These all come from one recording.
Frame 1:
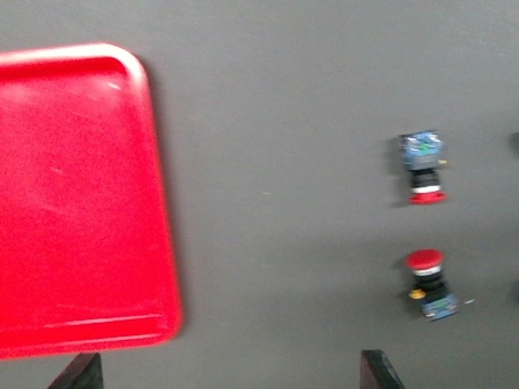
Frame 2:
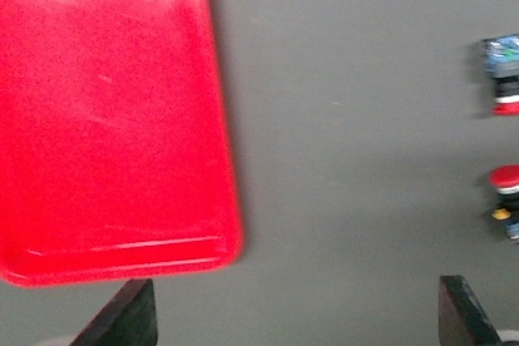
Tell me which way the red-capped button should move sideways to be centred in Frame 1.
Left.
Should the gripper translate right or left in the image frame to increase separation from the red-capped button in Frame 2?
Left.
